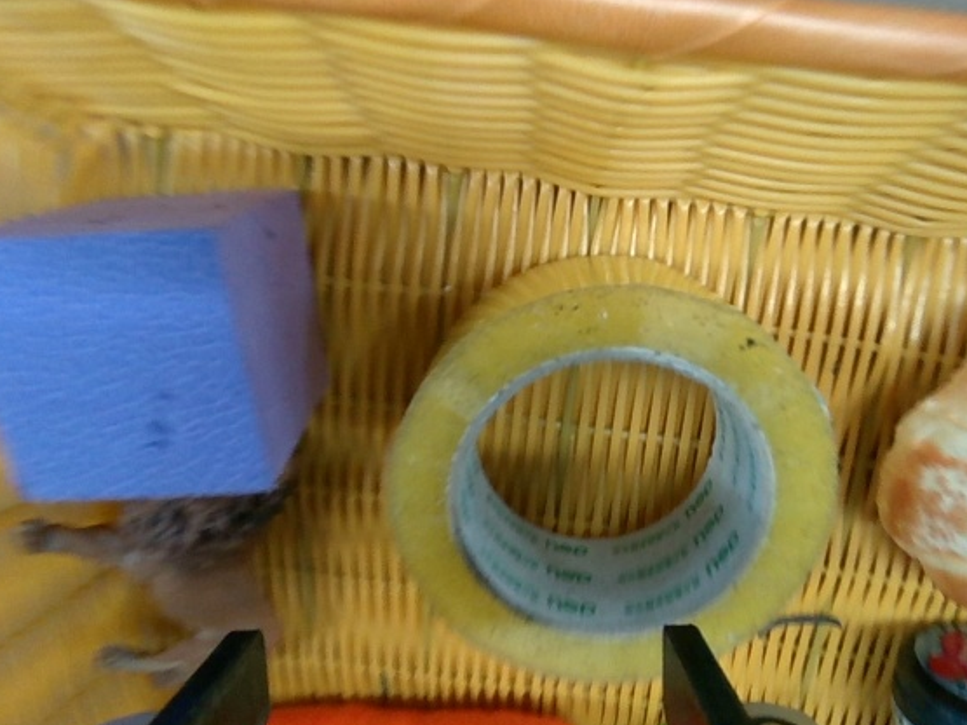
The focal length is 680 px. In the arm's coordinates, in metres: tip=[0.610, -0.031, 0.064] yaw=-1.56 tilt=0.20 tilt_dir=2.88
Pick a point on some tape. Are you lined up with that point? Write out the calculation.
Tape: at (563, 605)
Going straight down, the gripper lands at: (472, 601)
Gap right in the picture ≈ 0.024 m
Gap up in the picture ≈ -0.008 m
Picture right, in the arm's axes = (cos(yaw), sin(yaw)) = (cos(-1.56), sin(-1.56)) = (0.011, -1.000)
Picture up, in the arm's axes = (-sin(yaw), cos(yaw)) = (1.000, 0.011)
Move = gap right · picture right + gap up · picture up = 0.024 · (0.011, -1.000) + (-0.008) · (1.000, 0.011) = (-0.008, -0.024) m
Target = tip + move = (0.610, -0.031) + (-0.008, -0.024) = (0.602, -0.055) m
Distance to move = √((-0.008)² + (-0.024)²) = 0.025 m
Lined up (within 0.02 m)? 0.025 ≥ 0.02, so no
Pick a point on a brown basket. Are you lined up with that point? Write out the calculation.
Brown basket: at (849, 166)
Going straight down, the gripper lands at: (472, 601)
Gap right in the picture ≈ 0.089 m
Gap up in the picture ≈ 0.107 m
Picture right, in the arm's axes = (cos(yaw), sin(yaw)) = (cos(-1.56), sin(-1.56)) = (0.011, -1.000)
Picture up, in the arm's axes = (-sin(yaw), cos(yaw)) = (1.000, 0.011)
Move = gap right · picture right + gap up · picture up = 0.089 · (0.011, -1.000) + 0.107 · (1.000, 0.011) = (0.108, -0.088) m
Target = tip + move = (0.610, -0.031) + (0.108, -0.088) = (0.718, -0.119) m
Distance to move = √(0.108² + (-0.088)²) = 0.139 m
Lined up (within 0.02 m)? 0.139 ≥ 0.02, so no
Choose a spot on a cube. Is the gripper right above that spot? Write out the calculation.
Cube: at (142, 335)
Going straight down, the gripper lands at: (472, 601)
Gap right in the picture ≈ -0.066 m
Gap up in the picture ≈ 0.076 m
Picture right, in the arm's axes = (cos(yaw), sin(yaw)) = (cos(-1.56), sin(-1.56)) = (0.011, -1.000)
Picture up, in the arm's axes = (-sin(yaw), cos(yaw)) = (1.000, 0.011)
Move = gap right · picture right + gap up · picture up = -0.066 · (0.011, -1.000) + 0.076 · (1.000, 0.011) = (0.075, 0.067) m
Target = tip + move = (0.610, -0.031) + (0.075, 0.067) = (0.685, 0.036) m
Distance to move = √(0.075² + 0.067²) = 0.101 m
Lined up (within 0.02 m)? 0.101 ≥ 0.02, so no
